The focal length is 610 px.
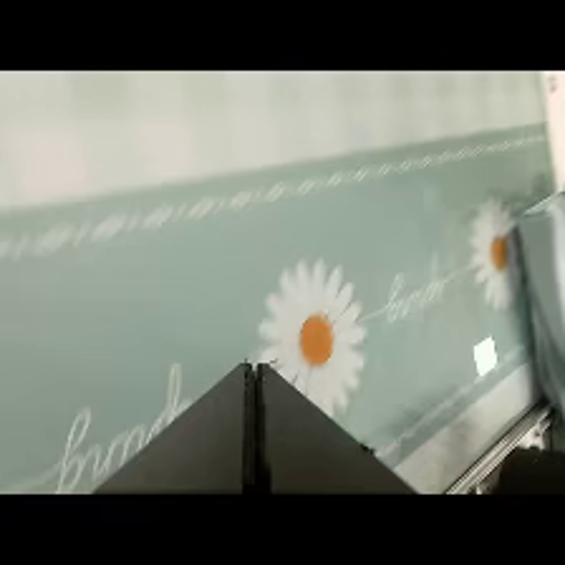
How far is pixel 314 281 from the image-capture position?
467mm

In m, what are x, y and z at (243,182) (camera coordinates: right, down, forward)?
(-0.013, -0.076, 0.420)

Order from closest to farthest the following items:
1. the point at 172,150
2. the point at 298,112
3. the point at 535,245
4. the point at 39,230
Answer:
the point at 39,230 < the point at 172,150 < the point at 298,112 < the point at 535,245

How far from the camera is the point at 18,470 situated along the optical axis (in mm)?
313

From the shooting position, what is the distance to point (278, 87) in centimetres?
44.6

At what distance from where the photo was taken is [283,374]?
44.1 cm

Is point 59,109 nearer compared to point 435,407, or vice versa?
point 59,109

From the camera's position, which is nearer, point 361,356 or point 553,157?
point 361,356

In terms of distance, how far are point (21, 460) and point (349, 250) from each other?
0.294 metres

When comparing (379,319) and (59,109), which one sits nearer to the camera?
(59,109)

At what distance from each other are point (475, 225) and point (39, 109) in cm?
47.0

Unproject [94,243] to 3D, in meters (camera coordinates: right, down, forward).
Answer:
(-0.095, -0.028, 0.343)

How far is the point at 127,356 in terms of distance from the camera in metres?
0.356

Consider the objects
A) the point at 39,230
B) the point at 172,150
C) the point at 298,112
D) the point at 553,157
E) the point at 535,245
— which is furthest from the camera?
the point at 553,157

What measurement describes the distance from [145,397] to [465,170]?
430 millimetres

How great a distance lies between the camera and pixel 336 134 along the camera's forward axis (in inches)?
19.24

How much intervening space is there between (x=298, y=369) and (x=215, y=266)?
10.7 cm

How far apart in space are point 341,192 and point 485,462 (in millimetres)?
327

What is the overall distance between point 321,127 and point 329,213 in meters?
0.067

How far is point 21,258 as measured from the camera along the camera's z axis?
31.5 centimetres

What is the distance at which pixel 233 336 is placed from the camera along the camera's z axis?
411 millimetres

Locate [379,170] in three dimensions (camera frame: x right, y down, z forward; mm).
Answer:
(101, -106, 527)

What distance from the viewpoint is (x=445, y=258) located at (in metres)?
0.596
